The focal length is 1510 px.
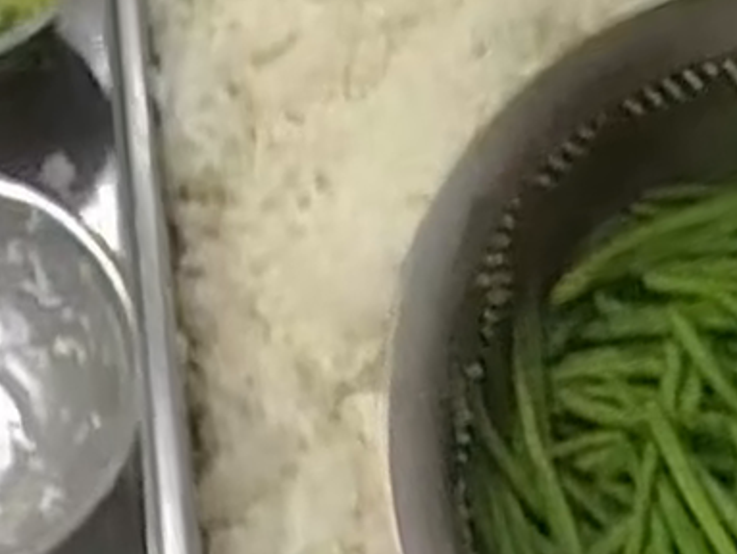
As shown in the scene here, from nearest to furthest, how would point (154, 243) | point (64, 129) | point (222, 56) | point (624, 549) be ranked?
point (624, 549) → point (154, 243) → point (222, 56) → point (64, 129)

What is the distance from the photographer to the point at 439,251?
42.5 centimetres

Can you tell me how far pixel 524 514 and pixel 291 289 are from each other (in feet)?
0.485

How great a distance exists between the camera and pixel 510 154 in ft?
1.460

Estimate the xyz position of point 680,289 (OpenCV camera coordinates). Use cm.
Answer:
(9.8, 0.4, 48.1)

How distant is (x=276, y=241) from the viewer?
1.869 ft

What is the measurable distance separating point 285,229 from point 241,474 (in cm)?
9.6

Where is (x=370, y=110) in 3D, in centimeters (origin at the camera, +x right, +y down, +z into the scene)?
(0.1, -6.5, 59.4)

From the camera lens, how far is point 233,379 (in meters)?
0.548

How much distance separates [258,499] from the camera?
1.749 ft

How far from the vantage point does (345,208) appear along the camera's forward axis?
579 millimetres

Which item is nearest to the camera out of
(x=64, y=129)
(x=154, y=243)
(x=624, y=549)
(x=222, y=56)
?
(x=624, y=549)

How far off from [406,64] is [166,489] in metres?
0.205

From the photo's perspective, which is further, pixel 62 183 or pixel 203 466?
pixel 62 183

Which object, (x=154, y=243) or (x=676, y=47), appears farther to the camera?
(x=154, y=243)

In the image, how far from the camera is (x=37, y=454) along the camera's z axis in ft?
1.917

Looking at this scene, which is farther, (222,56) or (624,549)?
(222,56)

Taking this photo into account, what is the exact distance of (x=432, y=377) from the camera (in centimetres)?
40.8

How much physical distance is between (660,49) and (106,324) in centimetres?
22.7

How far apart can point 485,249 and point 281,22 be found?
0.703ft

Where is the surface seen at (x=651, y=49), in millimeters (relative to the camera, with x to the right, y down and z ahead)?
(85, -69, 462)

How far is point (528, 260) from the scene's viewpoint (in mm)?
479
